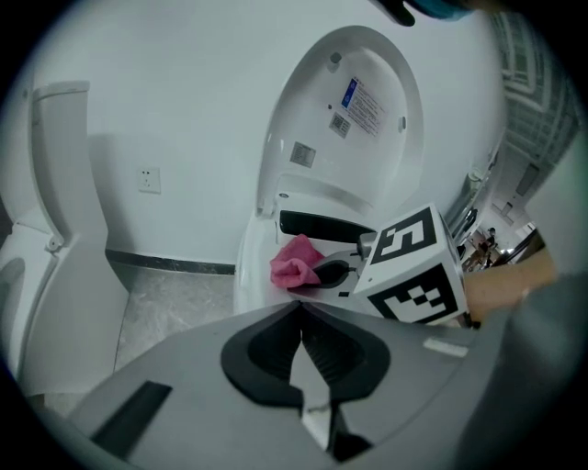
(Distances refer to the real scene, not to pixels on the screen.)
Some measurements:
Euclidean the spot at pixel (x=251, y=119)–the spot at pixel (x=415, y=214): 16 in
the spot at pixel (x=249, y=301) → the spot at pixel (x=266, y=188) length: 8 in
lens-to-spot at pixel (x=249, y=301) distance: 7 in
